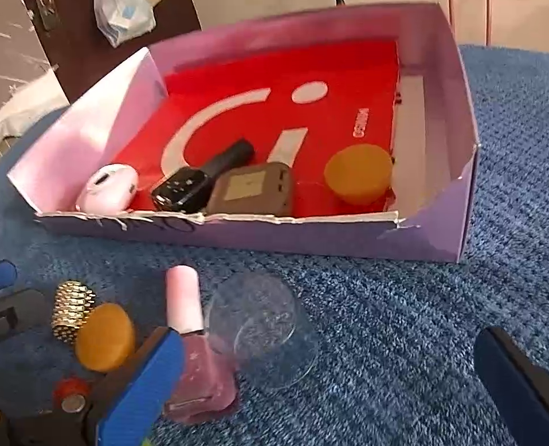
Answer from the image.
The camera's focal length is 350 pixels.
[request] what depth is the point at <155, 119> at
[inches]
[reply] 14.0 inches
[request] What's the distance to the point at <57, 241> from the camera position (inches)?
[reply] 10.2 inches
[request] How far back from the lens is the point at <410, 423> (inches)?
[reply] 4.3 inches
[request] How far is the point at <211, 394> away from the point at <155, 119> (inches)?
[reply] 12.2 inches
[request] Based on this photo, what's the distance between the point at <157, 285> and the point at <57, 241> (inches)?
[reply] 5.5 inches
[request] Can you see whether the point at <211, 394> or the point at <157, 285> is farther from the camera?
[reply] the point at <157, 285>
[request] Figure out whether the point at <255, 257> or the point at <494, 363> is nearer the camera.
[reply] the point at <494, 363>
